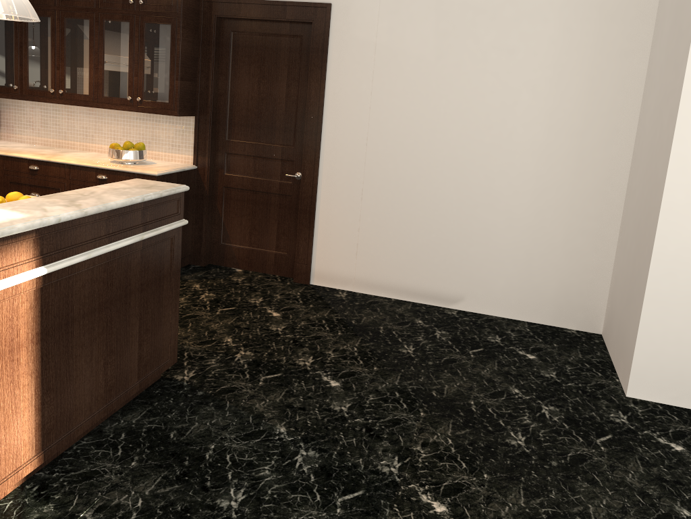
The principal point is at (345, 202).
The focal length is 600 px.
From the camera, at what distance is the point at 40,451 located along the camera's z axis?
2359mm

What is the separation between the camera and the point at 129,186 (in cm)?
298

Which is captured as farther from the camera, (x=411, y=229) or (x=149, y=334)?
(x=411, y=229)

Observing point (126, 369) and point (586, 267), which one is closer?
point (126, 369)

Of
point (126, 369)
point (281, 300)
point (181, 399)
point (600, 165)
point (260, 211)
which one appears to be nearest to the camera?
point (126, 369)

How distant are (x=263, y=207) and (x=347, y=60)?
148 centimetres

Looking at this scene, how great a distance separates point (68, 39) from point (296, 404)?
3771mm

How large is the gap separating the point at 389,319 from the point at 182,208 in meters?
1.98

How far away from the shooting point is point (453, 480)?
2.64 meters

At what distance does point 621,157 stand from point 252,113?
298 centimetres

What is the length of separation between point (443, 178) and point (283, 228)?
148 cm

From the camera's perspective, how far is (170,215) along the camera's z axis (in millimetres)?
3065

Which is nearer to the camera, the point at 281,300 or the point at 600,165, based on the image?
the point at 600,165

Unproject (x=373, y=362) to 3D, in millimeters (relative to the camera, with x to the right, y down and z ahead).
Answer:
(176, 1000, 3744)

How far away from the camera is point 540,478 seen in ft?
8.90

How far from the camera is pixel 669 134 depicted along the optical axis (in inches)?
134

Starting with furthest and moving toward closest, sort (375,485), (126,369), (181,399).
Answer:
(181,399) > (126,369) > (375,485)

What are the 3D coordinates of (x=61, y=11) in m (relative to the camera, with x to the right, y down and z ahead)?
(-2.42, -1.63, 5.06)

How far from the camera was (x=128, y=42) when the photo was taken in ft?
16.2

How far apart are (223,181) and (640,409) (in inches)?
143

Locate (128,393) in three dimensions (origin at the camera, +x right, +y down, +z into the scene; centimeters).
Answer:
(-105, 92, 289)

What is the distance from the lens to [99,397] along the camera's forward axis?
2.69 metres

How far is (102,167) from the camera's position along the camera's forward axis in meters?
4.81
